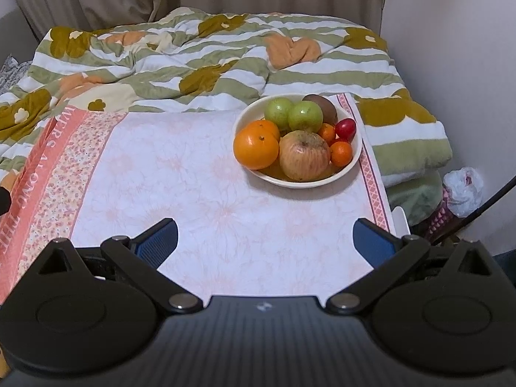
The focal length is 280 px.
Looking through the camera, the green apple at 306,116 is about 15.3 inches away.
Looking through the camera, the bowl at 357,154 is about 15.2 inches away.
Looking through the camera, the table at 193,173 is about 16.4 inches away.
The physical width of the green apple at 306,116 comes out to 2.1 inches.
